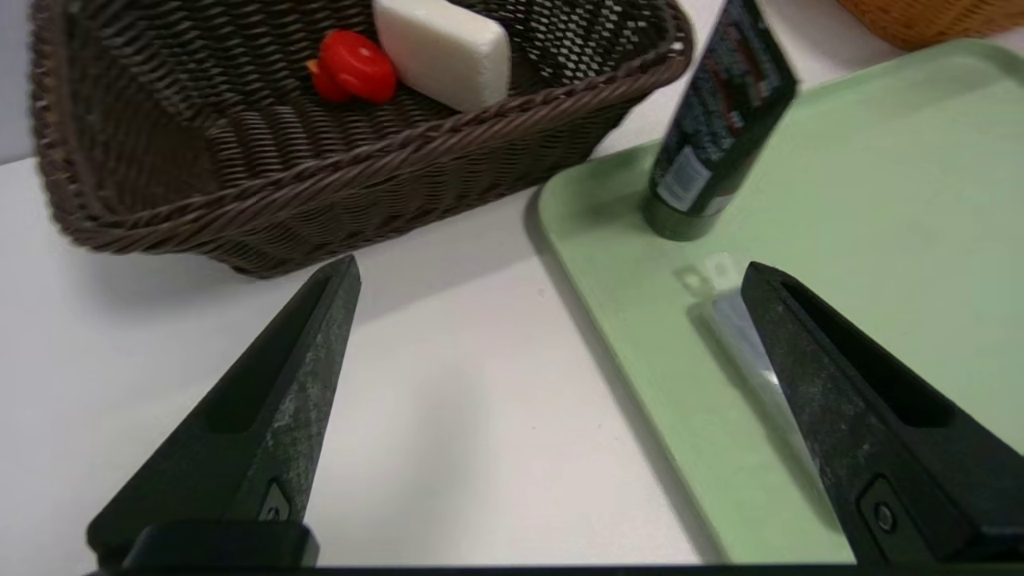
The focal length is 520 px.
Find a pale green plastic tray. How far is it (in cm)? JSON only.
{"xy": [876, 209], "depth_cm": 31.6}
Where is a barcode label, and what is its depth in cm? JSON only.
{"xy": [684, 181], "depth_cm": 26.4}
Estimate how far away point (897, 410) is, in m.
0.080
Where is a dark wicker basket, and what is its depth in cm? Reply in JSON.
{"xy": [201, 158], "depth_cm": 31.4}
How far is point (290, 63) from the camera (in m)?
0.341
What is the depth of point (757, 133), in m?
0.217
